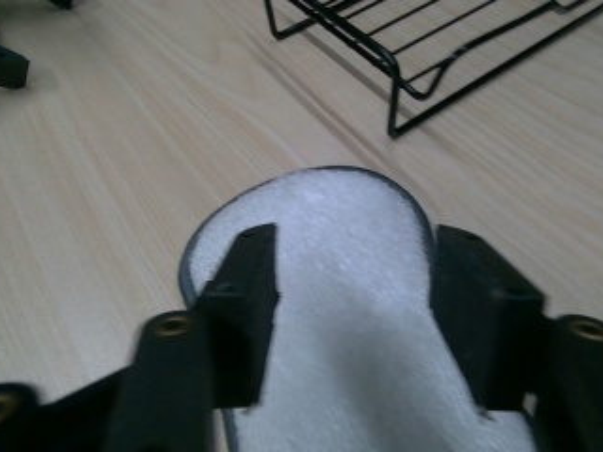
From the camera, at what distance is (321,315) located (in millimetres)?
148

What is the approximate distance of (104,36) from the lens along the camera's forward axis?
26.7cm

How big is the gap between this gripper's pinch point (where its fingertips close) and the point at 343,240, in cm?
4.9

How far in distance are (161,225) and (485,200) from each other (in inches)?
5.68

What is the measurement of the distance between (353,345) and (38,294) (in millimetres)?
134

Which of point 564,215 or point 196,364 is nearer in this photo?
point 196,364

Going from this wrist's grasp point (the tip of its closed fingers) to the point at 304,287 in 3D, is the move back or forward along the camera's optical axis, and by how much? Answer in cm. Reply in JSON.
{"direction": "forward", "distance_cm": 4.3}

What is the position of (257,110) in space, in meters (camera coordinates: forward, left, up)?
(0.218, 0.023, 0.062)

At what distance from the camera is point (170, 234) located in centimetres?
18.4

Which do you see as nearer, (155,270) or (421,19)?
(155,270)

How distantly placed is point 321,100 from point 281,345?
132mm

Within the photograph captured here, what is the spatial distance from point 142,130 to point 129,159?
0.019m

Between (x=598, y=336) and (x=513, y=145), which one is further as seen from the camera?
(x=513, y=145)

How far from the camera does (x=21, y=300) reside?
174 mm

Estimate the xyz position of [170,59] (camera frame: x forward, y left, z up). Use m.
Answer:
(0.248, 0.079, 0.100)

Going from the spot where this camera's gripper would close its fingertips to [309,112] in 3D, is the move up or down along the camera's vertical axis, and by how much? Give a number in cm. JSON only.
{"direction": "up", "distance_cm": 6.6}

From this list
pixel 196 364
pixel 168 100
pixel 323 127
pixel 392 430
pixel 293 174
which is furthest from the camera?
pixel 168 100

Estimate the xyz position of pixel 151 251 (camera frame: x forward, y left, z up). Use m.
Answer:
(0.180, 0.065, -0.011)

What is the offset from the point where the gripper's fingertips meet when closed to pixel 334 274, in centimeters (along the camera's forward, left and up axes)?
(4.3, 0.0, -1.2)

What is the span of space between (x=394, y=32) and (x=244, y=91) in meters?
0.096

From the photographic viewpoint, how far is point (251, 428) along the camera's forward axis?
0.133m

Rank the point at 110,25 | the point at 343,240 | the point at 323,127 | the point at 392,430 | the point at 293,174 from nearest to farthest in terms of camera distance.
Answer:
the point at 392,430 < the point at 343,240 < the point at 293,174 < the point at 323,127 < the point at 110,25

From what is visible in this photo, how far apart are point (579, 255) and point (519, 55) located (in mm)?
121

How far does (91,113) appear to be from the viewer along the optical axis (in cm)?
23.0

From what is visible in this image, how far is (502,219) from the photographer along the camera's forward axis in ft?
0.559

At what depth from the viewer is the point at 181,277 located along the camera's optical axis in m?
0.168

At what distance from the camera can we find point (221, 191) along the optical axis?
0.193m
